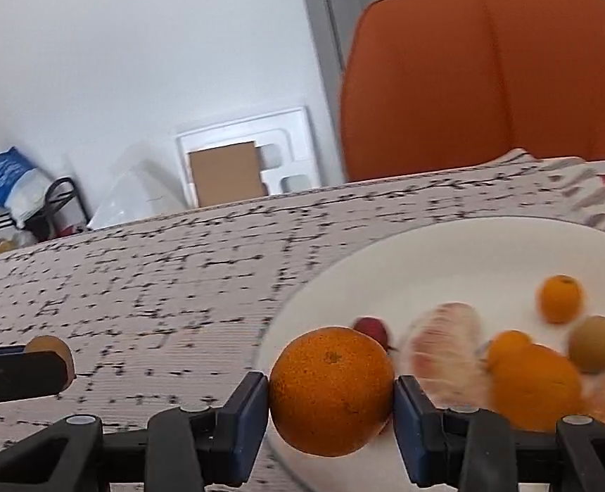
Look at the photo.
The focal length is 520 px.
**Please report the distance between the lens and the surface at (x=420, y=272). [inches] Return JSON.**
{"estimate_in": 11.4}

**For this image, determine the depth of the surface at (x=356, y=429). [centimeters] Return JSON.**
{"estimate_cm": 12.5}

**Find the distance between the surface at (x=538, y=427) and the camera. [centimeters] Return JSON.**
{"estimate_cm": 17.5}

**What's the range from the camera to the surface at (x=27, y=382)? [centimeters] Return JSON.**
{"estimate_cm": 17.0}

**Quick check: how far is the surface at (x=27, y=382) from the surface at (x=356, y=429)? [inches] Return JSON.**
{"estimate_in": 4.9}

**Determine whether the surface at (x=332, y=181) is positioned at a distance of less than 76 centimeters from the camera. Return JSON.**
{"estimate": false}

